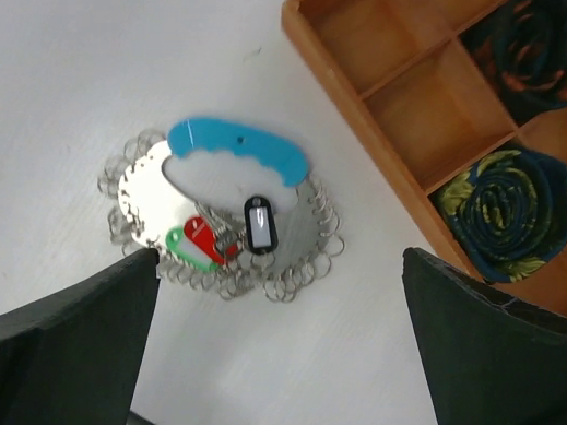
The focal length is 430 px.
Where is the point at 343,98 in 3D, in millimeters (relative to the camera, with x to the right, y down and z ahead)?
(45, -85, 318)

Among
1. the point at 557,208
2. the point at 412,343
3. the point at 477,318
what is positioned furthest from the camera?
the point at 412,343

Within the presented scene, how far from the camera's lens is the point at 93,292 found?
101mm

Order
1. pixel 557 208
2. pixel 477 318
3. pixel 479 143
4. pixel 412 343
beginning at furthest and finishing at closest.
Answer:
pixel 412 343 > pixel 479 143 > pixel 557 208 > pixel 477 318

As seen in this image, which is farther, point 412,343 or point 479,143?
point 412,343

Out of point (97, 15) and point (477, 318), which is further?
point (97, 15)

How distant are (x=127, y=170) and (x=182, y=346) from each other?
0.153 m

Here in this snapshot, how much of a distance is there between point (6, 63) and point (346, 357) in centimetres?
37.3

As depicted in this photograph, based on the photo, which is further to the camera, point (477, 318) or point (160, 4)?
point (160, 4)

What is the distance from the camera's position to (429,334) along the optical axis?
0.403 feet

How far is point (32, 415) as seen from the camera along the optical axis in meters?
0.074

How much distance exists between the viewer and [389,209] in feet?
1.161

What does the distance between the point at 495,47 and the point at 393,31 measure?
90 mm

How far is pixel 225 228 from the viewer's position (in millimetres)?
346

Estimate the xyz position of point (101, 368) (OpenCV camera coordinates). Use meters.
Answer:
(-0.044, 0.037, 0.102)

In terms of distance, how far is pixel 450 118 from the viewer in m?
0.348

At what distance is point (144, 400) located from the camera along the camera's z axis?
357mm

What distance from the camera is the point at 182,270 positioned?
0.351 metres

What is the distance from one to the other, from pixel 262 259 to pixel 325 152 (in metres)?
0.102

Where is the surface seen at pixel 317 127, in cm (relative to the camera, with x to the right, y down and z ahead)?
(2.8, -7.0, 35.1)

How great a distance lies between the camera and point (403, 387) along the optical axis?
1.175 feet

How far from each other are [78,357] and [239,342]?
27.6 centimetres

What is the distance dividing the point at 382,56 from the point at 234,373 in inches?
11.39
